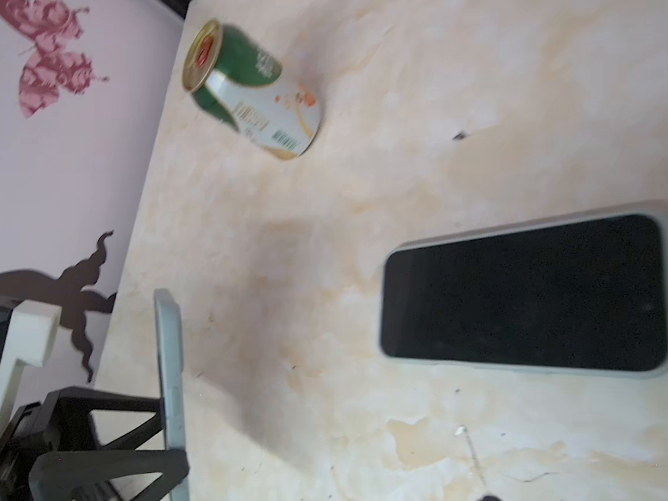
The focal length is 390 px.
**Would the phone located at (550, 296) be left of centre in a horizontally flipped copy of this image?
A: yes
B: no**
A

**To hold on to the phone with a single half-width crop, which side should I cut away, left or right?
A: left
B: right**
A

